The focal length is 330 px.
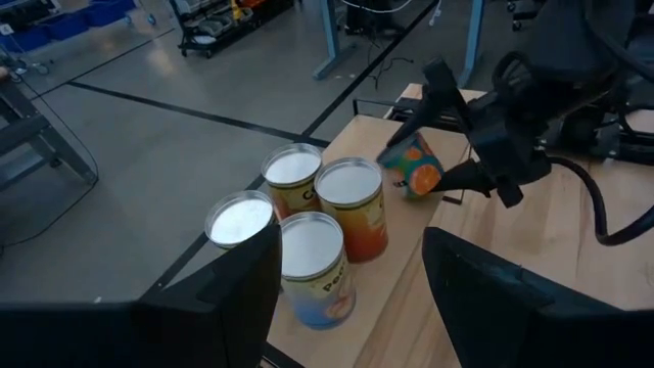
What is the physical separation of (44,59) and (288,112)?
4.255 meters

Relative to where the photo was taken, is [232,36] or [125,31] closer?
[232,36]

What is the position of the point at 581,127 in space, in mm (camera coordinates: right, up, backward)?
(465, 110, -601)

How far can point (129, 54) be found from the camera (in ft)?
13.890

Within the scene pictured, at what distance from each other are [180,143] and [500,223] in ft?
8.039

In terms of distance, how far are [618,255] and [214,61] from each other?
3.819m

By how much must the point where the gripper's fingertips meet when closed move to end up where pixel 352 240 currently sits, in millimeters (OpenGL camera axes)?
(13, -36, -230)

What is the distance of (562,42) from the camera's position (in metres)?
0.243

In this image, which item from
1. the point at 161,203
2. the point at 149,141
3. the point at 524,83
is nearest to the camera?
the point at 524,83

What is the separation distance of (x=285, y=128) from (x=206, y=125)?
70.1 centimetres

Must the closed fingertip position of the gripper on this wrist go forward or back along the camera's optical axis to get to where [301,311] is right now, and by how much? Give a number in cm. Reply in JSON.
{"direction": "forward", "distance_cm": 19.0}

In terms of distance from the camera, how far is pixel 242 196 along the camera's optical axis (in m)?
0.337

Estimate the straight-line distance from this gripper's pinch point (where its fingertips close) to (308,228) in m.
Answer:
0.189

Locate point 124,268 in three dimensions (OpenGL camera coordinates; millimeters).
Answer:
(-1066, -423, -1707)

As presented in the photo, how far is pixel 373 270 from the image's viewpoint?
0.359 meters

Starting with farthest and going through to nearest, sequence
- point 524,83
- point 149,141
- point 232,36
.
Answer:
1. point 232,36
2. point 149,141
3. point 524,83

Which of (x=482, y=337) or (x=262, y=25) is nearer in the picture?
(x=482, y=337)

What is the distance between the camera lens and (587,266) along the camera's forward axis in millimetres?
475

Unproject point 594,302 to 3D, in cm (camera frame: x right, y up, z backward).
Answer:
(5.0, -2.1, -6.1)

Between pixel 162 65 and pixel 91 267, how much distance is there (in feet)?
9.073

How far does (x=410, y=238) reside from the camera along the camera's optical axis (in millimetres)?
382

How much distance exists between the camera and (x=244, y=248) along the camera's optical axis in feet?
0.279

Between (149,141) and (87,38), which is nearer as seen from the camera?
(149,141)

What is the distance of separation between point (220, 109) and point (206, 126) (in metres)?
0.237

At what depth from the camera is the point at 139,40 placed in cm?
457.3

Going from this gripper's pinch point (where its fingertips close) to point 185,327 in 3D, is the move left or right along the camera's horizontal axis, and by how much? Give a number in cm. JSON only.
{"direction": "left", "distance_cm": 3.1}

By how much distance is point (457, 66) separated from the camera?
265.4 cm
